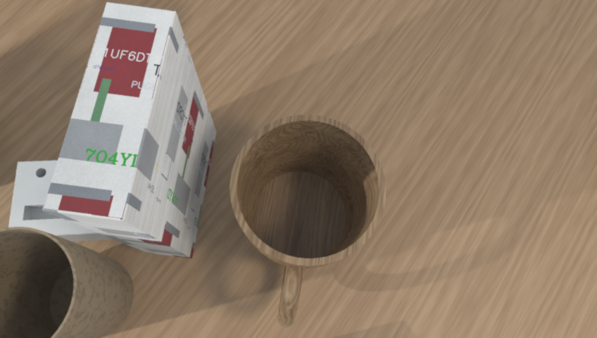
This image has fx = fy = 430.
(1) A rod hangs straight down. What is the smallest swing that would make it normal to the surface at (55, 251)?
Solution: 87°.
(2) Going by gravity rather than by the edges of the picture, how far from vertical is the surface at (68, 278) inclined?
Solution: 90°.
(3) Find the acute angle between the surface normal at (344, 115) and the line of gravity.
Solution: 0°.
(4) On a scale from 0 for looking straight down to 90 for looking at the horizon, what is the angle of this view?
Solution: 18°.
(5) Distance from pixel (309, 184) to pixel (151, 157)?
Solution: 15.2 cm.
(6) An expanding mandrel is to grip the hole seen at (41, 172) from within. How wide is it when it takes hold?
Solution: 0.7 cm.
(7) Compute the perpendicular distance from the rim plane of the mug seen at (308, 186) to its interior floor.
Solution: 8.4 cm.
